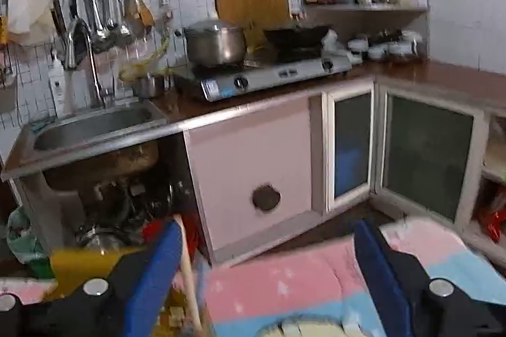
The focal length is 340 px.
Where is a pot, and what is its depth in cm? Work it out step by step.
Pixel: (214, 42)
Edge pixels: (186, 46), (245, 38)
Span in pixels = sqrt((245 - 186)^2 + (46 - 38)^2) = 60 px
Actual span: about 23.5 cm
Distance from the camera = focal length * actual span / span in pixels = 340 * 23.5 / 60 = 133.2 cm
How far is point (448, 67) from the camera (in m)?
1.598
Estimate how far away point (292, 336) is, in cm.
30.7
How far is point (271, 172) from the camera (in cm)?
138.2
